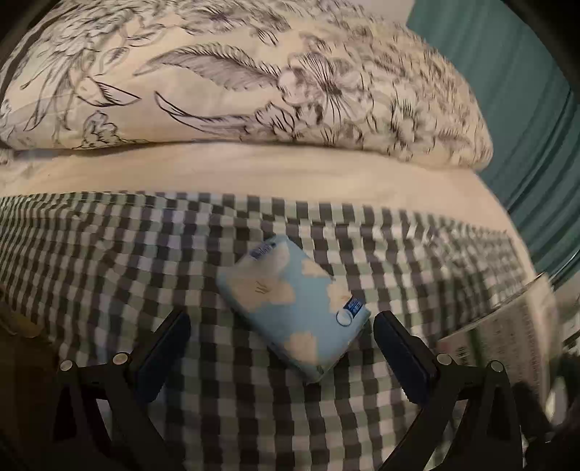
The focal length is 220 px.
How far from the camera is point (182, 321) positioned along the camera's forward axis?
0.322 feet

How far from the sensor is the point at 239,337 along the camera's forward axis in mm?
111

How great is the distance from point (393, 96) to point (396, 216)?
15.2 cm

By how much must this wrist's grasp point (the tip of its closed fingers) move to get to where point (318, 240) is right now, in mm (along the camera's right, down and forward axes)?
(27, -41, 26)

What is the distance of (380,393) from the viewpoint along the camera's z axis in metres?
0.104

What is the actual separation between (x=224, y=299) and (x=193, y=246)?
0.044m

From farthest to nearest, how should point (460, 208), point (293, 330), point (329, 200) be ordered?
1. point (460, 208)
2. point (329, 200)
3. point (293, 330)

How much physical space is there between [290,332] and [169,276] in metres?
0.079

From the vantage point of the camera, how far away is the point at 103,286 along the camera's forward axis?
0.341ft

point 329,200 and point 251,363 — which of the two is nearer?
point 251,363

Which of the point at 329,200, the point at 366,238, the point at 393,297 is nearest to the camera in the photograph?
the point at 393,297

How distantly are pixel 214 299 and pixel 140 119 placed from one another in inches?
7.27

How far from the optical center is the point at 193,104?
0.528ft

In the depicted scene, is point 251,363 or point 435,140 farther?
point 435,140

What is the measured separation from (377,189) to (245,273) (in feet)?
0.562

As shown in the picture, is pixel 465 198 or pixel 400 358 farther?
pixel 465 198

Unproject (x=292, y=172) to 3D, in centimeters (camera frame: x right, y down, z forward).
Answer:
(1.1, -7.2, 20.1)

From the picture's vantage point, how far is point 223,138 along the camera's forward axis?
20.4cm

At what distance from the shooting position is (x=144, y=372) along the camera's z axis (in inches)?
2.39

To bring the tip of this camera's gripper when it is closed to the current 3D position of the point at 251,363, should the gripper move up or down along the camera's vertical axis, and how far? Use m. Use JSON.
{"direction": "down", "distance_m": 0.025}

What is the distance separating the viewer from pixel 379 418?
94mm

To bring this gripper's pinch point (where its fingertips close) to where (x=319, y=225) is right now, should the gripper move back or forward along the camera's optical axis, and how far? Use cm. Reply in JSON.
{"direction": "forward", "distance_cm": 3.4}

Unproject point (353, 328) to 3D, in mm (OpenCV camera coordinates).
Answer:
(38, 42, 108)

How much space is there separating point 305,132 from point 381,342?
198 mm

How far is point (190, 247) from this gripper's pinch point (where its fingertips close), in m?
0.069

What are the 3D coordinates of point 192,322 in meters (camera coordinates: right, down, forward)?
(-0.048, 0.040, 0.111)

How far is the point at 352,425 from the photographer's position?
9.2 cm
